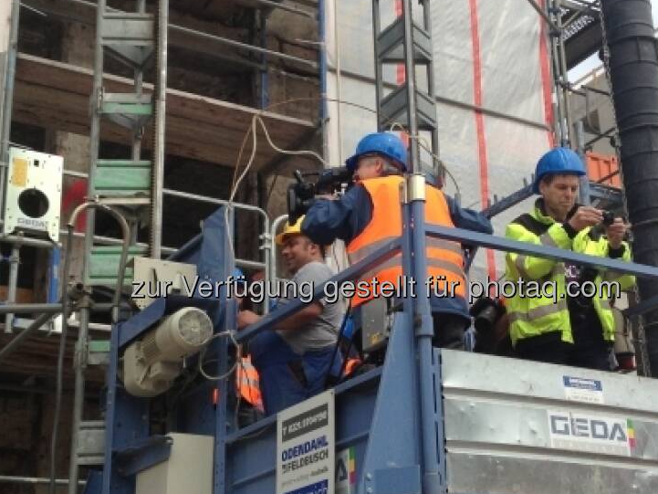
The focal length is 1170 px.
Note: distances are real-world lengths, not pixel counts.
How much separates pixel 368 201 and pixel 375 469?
1.74 meters

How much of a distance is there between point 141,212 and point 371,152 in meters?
2.39

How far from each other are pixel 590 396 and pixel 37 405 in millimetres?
7376

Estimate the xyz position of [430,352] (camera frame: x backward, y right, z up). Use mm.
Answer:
(-5220, 452, -470)

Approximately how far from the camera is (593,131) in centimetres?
1875

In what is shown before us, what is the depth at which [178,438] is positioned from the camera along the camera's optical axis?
6.34m

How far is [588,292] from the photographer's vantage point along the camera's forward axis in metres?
6.41

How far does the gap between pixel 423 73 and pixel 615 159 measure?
5189 mm

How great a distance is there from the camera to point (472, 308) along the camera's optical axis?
6845mm

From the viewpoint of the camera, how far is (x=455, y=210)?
682 centimetres

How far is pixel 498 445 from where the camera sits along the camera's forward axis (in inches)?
208

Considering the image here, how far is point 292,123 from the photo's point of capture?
39.6ft

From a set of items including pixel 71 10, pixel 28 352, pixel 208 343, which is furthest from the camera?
pixel 71 10

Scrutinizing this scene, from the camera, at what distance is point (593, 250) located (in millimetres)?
6537

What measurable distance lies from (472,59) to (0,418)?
264 inches

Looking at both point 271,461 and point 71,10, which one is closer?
point 271,461

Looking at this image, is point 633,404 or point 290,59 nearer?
point 633,404

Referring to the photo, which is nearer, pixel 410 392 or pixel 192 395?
pixel 410 392

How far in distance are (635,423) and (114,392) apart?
3.09 metres

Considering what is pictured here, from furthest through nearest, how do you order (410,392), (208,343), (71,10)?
(71,10), (208,343), (410,392)

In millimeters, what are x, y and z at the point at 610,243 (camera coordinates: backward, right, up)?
(-6496, 1571, 20)

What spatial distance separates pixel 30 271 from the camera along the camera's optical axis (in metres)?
13.9

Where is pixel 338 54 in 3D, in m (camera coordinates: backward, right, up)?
(-12.92, 0.10, 2.13)
